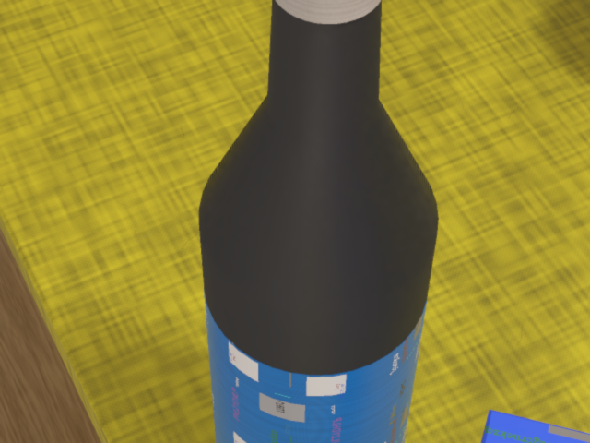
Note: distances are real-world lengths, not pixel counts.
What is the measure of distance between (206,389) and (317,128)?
0.26 meters

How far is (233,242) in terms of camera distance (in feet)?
1.32

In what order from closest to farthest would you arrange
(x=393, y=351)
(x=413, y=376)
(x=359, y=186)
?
(x=359, y=186)
(x=393, y=351)
(x=413, y=376)

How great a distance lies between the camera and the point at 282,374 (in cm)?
43.3

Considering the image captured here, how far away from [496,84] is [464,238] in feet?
0.34

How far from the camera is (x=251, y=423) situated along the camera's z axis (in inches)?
18.51

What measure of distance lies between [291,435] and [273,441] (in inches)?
0.43

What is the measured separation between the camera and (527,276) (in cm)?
63.7

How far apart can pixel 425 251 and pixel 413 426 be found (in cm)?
19.4

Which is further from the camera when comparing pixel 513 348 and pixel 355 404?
pixel 513 348

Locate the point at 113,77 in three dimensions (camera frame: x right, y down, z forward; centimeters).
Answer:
(-9.6, -7.7, 71.1)

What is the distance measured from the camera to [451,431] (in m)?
0.59

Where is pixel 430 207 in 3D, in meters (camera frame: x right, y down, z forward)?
(0.042, -0.004, 0.416)

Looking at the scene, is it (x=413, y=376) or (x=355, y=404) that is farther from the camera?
(x=413, y=376)

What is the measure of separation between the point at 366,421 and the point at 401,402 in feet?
0.07

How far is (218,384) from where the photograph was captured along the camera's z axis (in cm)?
47.5

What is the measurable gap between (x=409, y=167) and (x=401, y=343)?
0.217ft

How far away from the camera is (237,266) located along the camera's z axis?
0.40m

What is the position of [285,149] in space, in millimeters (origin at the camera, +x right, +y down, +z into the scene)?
(-3, -20, 378)

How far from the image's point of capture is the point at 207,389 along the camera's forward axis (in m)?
0.60

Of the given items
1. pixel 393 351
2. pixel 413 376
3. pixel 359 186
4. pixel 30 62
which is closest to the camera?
pixel 359 186

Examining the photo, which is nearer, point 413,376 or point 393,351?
point 393,351

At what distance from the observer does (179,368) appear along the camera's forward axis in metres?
0.60
